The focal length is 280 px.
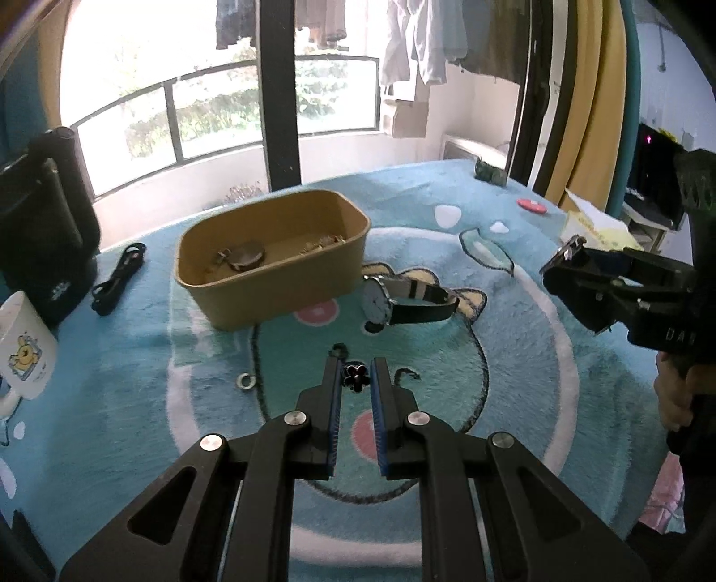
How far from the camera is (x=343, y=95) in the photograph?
1576 mm

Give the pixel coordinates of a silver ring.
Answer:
[245,380]

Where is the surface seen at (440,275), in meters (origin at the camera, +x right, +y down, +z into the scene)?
(0.081, -0.017, 0.249)

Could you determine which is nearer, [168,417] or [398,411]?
[398,411]

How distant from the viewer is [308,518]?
10.9 cm

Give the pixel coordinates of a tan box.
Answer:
(273, 260)

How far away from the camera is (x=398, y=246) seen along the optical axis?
28.2 cm

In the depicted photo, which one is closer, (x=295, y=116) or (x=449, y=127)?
(x=295, y=116)

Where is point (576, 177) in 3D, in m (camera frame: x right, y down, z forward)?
(0.713, -0.370, 0.609)

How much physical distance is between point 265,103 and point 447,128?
2016mm

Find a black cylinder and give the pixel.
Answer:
(45, 237)

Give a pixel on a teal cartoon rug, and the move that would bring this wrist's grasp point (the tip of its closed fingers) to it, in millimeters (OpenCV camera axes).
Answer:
[514,358], offset (122, 15, 50)

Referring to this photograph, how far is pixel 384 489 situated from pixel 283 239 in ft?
0.80

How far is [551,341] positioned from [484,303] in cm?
7.1

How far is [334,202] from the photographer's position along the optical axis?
26.4 centimetres

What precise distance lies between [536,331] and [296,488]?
0.21 meters

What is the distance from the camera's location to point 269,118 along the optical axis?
1.324ft

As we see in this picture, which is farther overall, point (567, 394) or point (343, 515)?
point (567, 394)

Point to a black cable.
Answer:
(118, 277)

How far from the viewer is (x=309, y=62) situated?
130.9cm

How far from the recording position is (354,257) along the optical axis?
211mm

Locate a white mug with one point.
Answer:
[22, 353]

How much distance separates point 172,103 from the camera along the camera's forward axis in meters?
1.09
